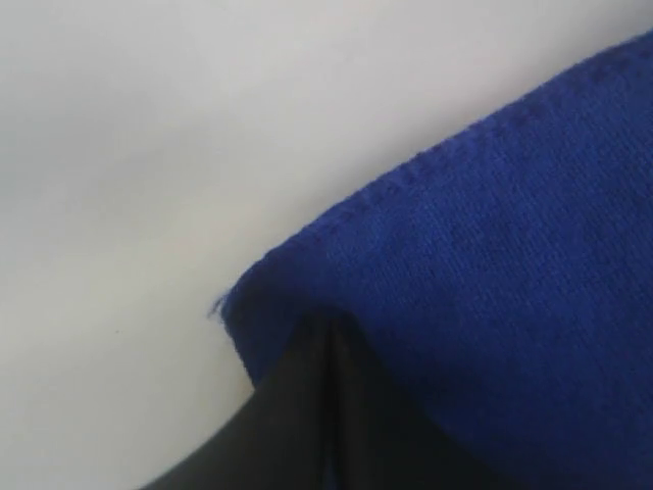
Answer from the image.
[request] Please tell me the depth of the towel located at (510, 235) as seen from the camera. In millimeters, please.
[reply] The towel located at (510, 235) sits about 112 mm away.
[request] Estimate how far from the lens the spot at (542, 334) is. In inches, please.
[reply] About 4.4 in.
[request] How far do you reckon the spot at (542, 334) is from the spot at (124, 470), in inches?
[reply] Approximately 4.8 in.
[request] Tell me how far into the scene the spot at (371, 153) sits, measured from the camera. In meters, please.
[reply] That's 0.127 m.
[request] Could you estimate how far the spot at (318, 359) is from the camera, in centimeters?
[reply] Roughly 9.5 cm.
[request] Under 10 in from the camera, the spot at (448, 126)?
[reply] Yep.
